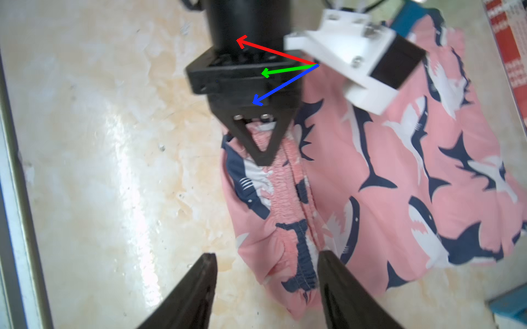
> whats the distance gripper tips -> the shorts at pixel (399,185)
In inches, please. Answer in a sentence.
I'd put it at 8.9 in.
